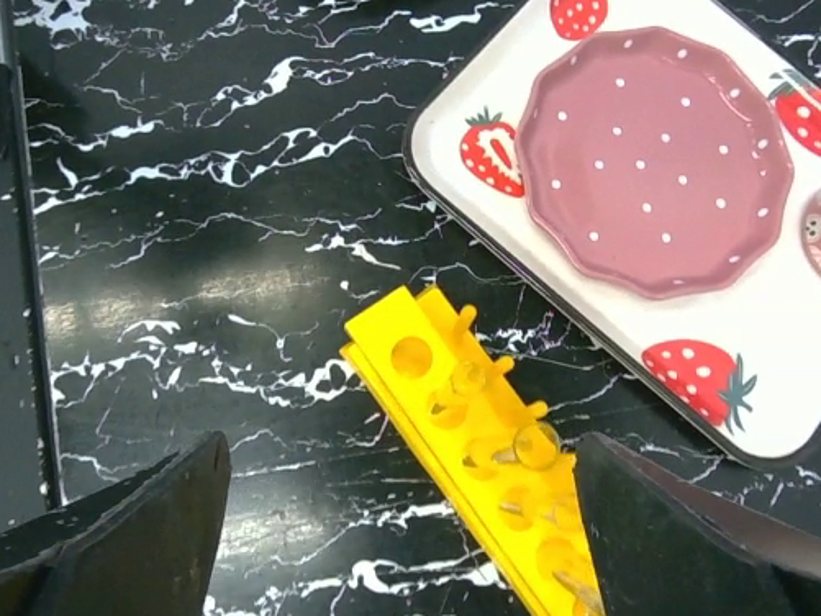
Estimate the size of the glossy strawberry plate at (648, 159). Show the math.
Real size ≈ 19.2 cm
Opposite edges: (560, 57), (745, 268)
Size in the image = sqrt((745 - 560)^2 + (268 - 57)^2) = 281 px
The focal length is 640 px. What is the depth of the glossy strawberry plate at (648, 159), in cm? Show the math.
Distance = focal length * real size / size in the image = 640 * 19.2 / 281 = 43.7 cm
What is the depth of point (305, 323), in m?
0.43
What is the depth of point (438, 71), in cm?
46.1
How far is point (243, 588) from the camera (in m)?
0.40
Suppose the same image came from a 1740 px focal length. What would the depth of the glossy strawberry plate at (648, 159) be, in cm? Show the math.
Distance = focal length * real size / size in the image = 1740 * 19.2 / 281 = 118.9 cm
